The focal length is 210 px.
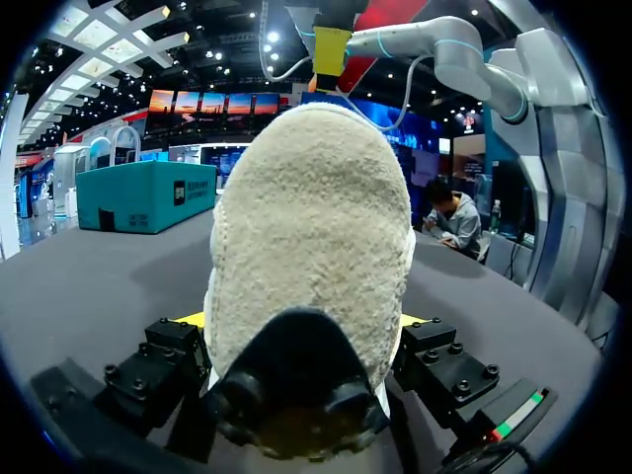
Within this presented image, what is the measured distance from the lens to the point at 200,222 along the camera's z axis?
0.434m

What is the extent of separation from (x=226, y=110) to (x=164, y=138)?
1722mm

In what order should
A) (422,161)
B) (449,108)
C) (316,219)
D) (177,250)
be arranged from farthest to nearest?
(449,108) > (422,161) > (177,250) > (316,219)

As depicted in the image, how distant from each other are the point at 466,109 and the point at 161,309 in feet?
17.957

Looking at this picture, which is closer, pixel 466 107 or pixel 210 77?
pixel 466 107

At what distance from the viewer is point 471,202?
4.129ft

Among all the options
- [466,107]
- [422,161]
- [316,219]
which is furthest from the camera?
[466,107]

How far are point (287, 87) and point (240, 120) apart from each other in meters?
1.394

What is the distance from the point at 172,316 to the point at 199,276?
0.241 ft

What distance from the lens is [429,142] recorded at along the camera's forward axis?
2908 mm

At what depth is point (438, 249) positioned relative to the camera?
1.204ft

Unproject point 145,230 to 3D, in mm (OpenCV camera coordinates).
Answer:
(-314, -12, 310)

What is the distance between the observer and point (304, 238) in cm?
5.5

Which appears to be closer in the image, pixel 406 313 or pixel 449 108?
pixel 406 313

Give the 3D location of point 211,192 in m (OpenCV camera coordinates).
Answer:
(-0.313, -0.142, 0.607)

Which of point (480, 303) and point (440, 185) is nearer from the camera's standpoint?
point (480, 303)

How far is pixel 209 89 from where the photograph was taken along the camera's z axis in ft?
12.180

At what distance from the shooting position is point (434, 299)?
184 mm

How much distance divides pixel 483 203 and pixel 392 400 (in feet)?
8.631

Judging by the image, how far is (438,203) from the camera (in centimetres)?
135.3

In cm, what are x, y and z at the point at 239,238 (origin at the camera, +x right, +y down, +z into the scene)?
(-1.9, 0.1, 5.5)

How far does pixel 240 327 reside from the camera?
52 mm

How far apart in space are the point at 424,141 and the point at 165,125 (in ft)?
18.613
